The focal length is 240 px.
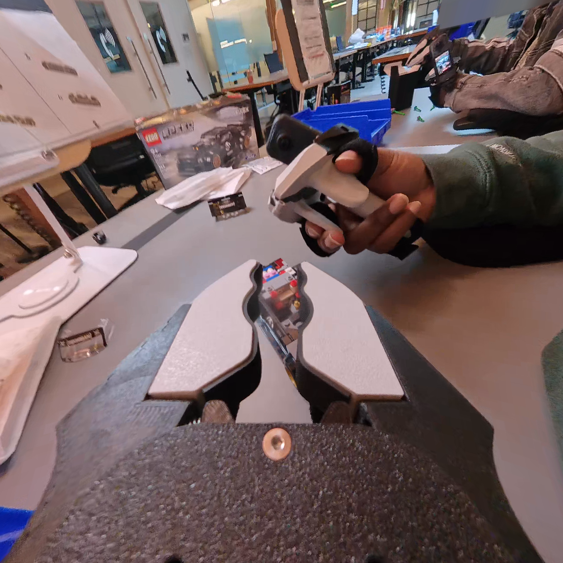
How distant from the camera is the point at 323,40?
99.9 cm

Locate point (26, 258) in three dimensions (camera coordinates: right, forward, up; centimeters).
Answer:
(-225.0, 208.2, 20.0)

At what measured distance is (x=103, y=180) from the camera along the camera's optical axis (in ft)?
6.199

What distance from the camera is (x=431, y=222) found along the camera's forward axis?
0.230 meters

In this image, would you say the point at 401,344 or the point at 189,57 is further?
the point at 189,57

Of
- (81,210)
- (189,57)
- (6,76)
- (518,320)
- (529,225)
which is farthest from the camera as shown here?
(189,57)

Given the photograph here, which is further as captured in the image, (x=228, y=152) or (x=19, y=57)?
(x=228, y=152)

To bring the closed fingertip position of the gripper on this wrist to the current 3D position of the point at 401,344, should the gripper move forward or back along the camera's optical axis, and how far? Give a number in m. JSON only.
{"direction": "back", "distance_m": 0.066}

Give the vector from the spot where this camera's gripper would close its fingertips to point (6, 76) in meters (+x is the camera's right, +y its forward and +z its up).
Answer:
(-0.300, 0.115, 0.215)

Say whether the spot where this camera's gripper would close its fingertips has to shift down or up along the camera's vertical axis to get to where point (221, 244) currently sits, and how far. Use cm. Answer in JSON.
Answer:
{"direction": "up", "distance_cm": 4.8}

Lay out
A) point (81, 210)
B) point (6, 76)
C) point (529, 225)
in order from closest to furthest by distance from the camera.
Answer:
point (529, 225), point (6, 76), point (81, 210)

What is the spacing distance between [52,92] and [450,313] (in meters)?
0.510

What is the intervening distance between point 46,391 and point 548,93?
39.25 inches

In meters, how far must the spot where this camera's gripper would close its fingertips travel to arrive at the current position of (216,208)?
0.331

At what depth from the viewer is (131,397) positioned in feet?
0.199

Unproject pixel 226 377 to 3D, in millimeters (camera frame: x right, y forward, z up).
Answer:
(-15, 66, -27)

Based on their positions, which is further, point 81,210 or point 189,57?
point 189,57

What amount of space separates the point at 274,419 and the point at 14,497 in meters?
0.194

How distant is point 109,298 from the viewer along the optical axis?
320 mm

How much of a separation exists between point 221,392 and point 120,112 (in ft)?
1.467

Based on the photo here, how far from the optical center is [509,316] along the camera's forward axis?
20.4 centimetres

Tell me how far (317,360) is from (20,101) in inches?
16.77

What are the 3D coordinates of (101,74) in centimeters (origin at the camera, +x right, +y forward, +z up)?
(-280.6, 369.1, 323.2)

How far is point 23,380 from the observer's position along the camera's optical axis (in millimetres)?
225

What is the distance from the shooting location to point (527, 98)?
540 mm

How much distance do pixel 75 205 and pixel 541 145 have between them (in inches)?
156.04

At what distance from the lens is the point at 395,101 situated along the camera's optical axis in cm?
99.1
